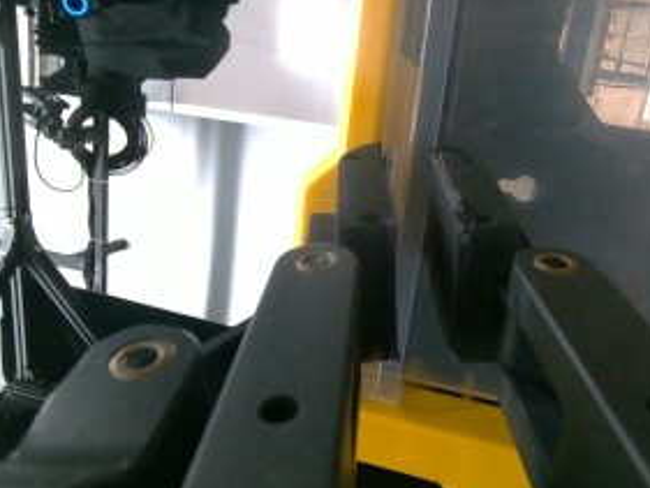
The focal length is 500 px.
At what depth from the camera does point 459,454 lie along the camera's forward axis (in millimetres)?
116

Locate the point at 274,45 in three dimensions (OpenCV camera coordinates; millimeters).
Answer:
(-190, -761, 1928)

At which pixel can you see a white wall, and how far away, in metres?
[260, 107], 1.958 metres

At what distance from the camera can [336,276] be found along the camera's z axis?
75 millimetres

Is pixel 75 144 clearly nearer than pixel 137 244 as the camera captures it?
Yes

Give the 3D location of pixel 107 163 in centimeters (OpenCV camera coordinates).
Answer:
(-67.2, -25.4, 163.3)

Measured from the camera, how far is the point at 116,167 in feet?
5.417

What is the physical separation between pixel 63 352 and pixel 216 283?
0.648 metres

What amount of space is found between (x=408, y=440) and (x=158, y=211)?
2.015 meters

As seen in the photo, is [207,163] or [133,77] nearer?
[133,77]

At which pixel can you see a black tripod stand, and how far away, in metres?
(17, 244), 1.373 metres

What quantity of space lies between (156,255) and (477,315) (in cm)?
206.7

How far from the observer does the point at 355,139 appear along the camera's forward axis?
0.304 feet

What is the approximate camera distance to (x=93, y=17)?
1.424 metres

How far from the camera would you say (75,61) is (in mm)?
1581

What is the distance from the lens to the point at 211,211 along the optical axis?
6.495ft

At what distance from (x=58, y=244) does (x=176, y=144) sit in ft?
1.837

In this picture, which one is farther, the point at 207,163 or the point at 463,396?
the point at 207,163

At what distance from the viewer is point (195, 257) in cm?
201.4
